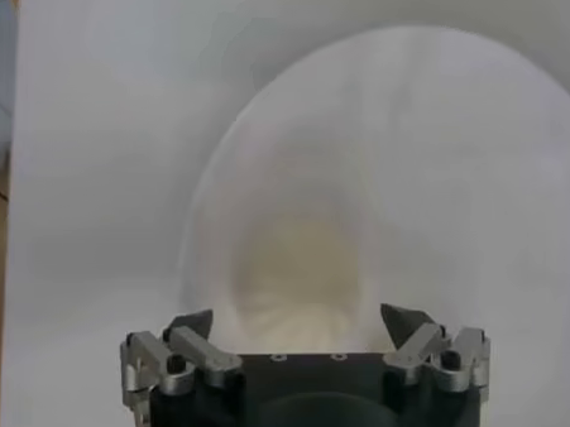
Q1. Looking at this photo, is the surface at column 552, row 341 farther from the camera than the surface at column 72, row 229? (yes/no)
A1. yes

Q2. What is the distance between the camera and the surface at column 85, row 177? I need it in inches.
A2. 9.4

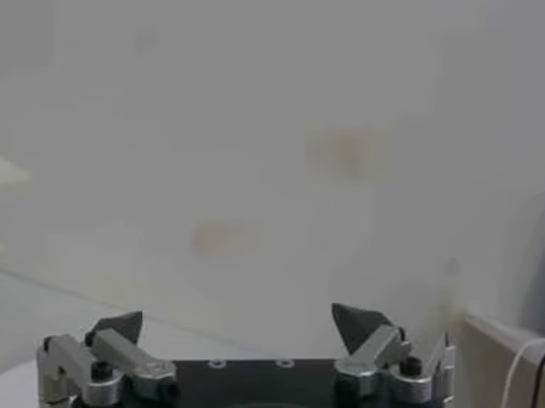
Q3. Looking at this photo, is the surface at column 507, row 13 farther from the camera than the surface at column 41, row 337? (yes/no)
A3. yes

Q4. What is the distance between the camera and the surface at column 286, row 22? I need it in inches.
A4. 25.8

